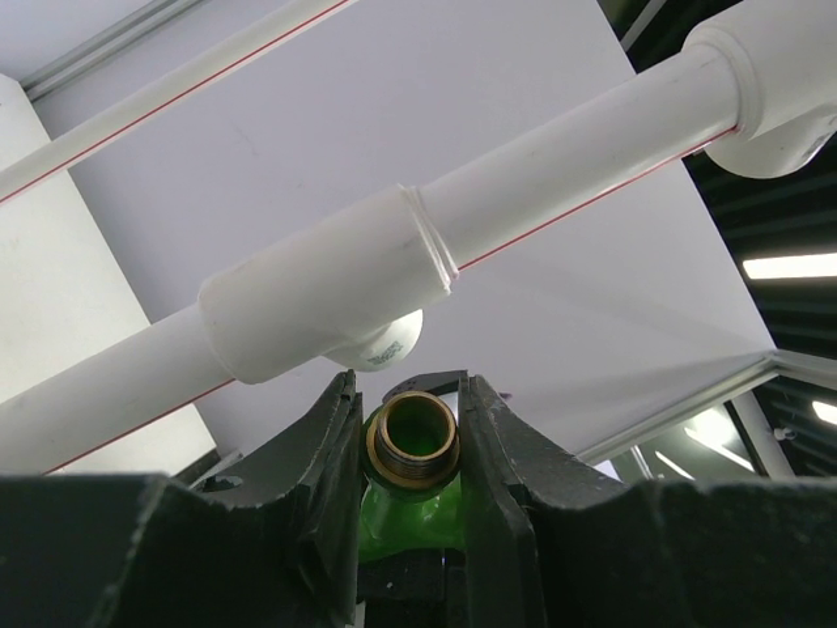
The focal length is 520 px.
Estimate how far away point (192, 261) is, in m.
0.85
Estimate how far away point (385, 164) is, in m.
0.81
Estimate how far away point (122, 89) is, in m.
0.86
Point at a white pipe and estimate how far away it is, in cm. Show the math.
Position in the image: (661, 117)
Edges: (438, 231), (734, 77)
Span in the image = sqrt((734 - 438)**2 + (231 - 77)**2) = 334 px
Physical span ~ 7.7 cm
Distance from the camera = focal length * physical span / span in the image = 520 * 7.7 / 334 = 12.0 cm
